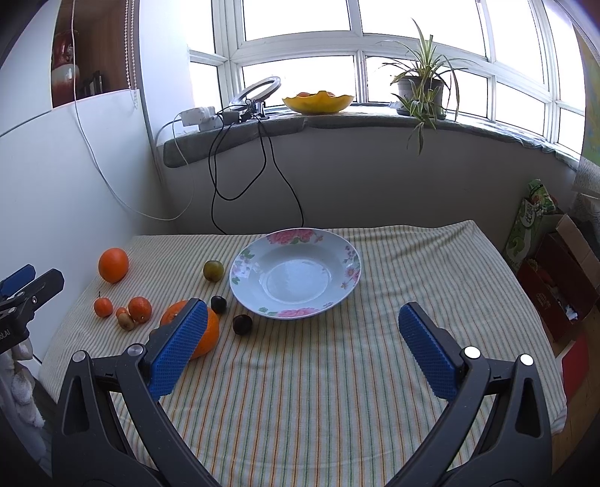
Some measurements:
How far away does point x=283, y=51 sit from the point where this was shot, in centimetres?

93.2 cm

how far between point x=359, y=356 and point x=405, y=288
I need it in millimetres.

122 mm

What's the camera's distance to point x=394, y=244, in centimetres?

36.7 cm

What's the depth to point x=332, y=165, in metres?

0.546 m

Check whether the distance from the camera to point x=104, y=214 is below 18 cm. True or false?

false

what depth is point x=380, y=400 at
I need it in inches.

6.7 in

